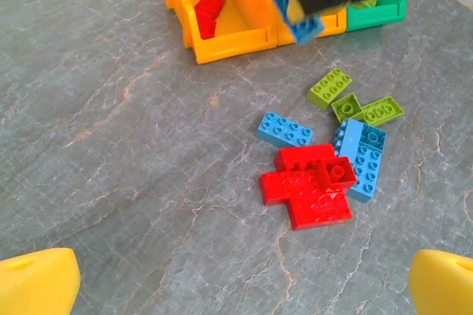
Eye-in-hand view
How much does the wrist need to advance for the fingertips to be even with the loose bricks near (310, 191)?
1: 524 mm
2: 241 mm
2

Is the gripper to the left of the loose bricks near (310, 191) in the image?
1: No
2: Yes
2

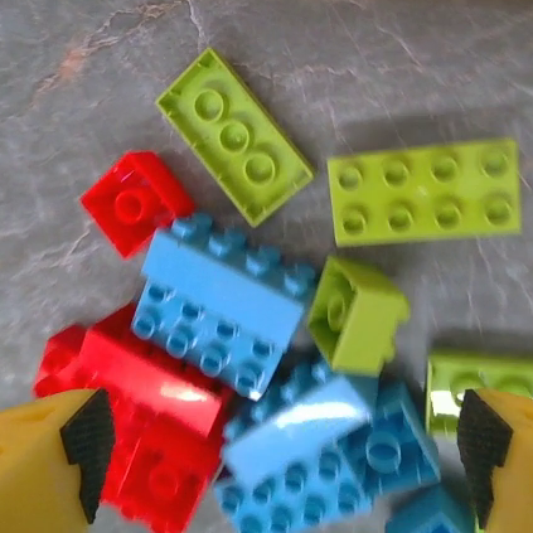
How much does the wrist need to advance for the fingertips to be even with the red brick near (62, 363)?
1: 105 mm
2: 210 mm
1

Is the gripper to the left of the red brick near (62, 363) in the image?
1: Yes
2: No
2

